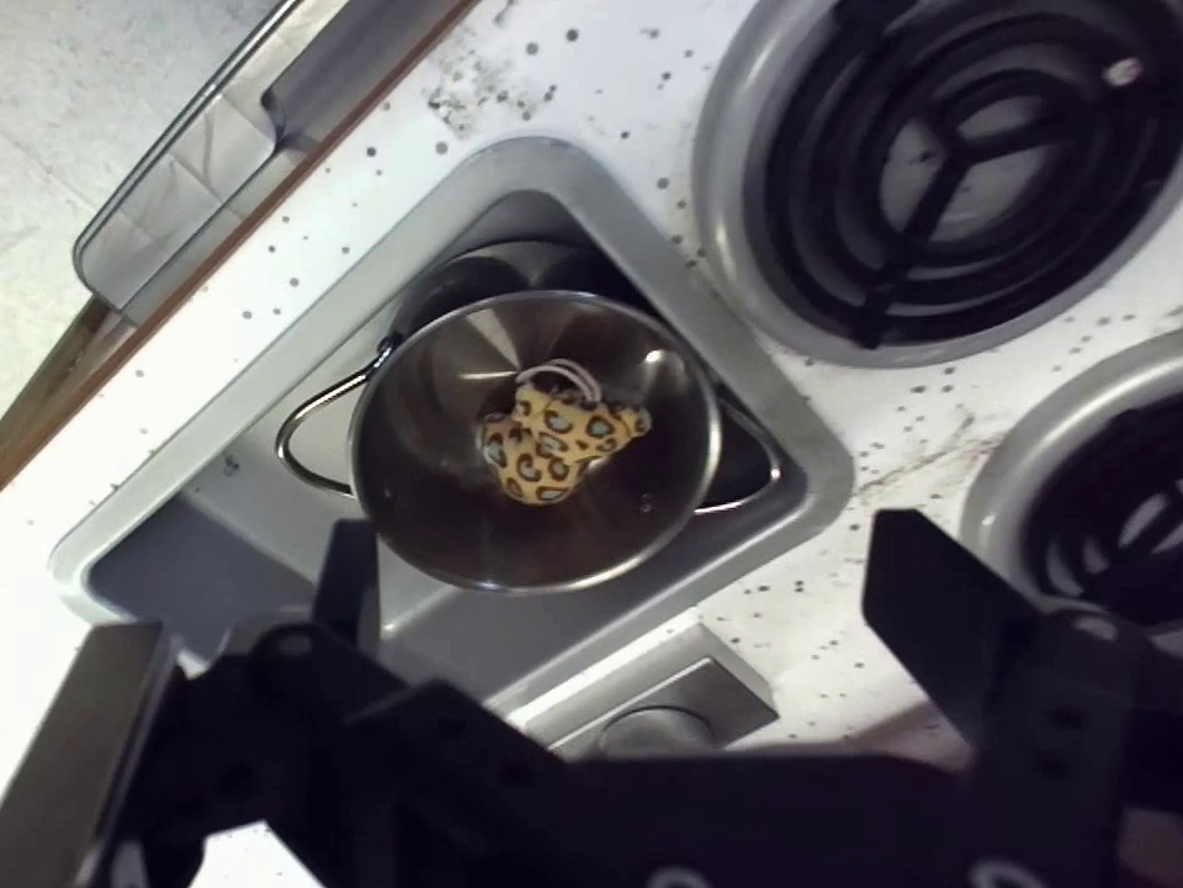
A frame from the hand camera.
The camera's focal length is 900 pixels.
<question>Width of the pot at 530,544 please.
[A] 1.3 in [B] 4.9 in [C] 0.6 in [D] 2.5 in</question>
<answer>B</answer>
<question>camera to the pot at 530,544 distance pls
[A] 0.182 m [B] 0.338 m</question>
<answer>B</answer>
